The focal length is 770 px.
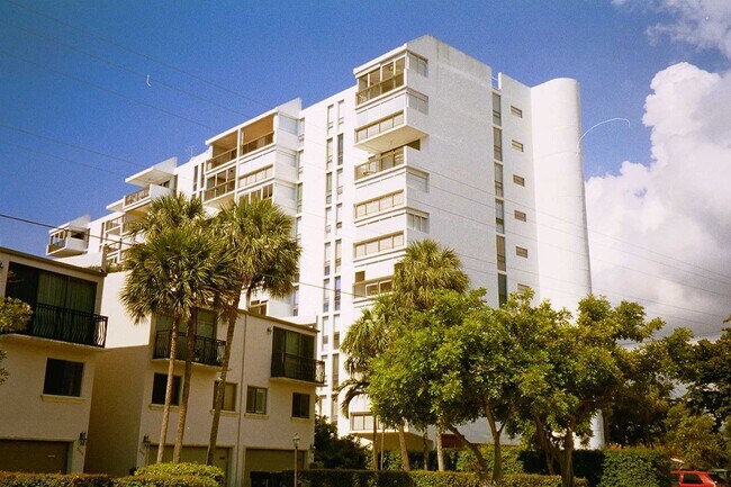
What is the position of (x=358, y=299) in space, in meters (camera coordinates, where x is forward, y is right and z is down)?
(55.62, -0.53, 4.05)

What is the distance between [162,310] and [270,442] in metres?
12.9

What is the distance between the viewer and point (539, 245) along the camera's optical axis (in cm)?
6294

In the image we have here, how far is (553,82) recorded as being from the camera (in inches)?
2564

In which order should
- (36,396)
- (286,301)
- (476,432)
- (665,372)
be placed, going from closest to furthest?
(36,396) < (665,372) < (476,432) < (286,301)

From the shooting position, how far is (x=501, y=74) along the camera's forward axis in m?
64.8

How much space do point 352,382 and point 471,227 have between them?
20824 millimetres

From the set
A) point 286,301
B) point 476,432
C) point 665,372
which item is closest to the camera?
point 665,372

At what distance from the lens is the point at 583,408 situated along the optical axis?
3650cm

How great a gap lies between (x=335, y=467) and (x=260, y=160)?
3137cm

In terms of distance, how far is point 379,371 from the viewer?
29906 millimetres

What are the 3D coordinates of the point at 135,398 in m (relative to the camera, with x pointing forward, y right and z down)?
(34.78, -10.35, 6.99)

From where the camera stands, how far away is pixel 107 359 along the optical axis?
36438 millimetres

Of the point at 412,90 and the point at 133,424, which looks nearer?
the point at 133,424

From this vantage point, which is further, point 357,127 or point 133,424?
point 357,127

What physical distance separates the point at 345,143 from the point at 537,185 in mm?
16318

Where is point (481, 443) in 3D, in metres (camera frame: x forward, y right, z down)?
(51.12, 7.70, 13.25)

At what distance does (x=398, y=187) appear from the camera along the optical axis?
54.6 m

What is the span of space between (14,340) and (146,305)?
5089mm

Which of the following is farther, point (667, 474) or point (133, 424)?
point (667, 474)

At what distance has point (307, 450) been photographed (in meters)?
43.0

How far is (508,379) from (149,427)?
657 inches

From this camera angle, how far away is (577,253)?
61.3 meters
